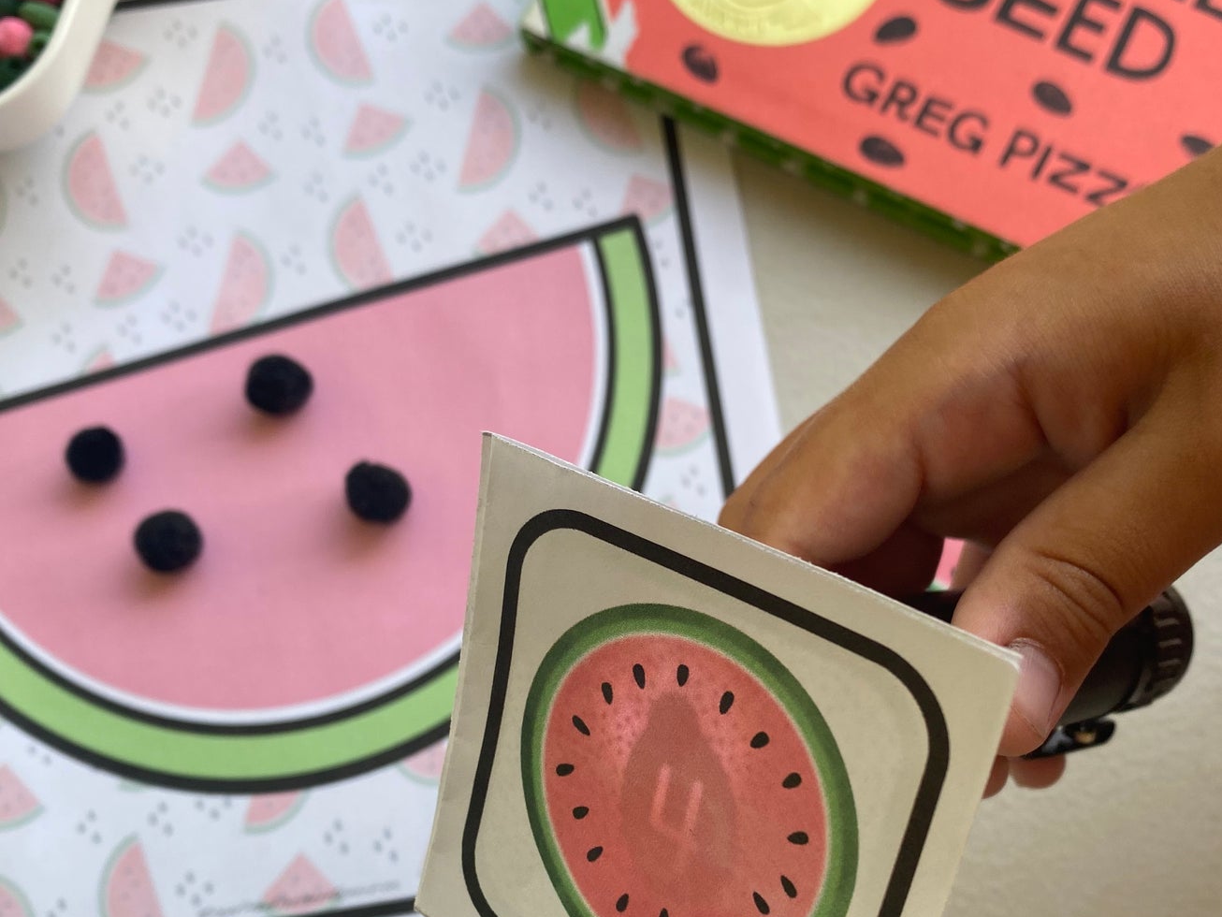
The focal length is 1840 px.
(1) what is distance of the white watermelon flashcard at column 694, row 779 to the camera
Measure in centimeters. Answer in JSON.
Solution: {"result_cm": 20.3}
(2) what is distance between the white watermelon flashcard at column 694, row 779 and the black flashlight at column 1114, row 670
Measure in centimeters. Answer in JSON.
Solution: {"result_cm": 6.5}
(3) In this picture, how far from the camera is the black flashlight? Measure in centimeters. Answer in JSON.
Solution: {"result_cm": 23.6}
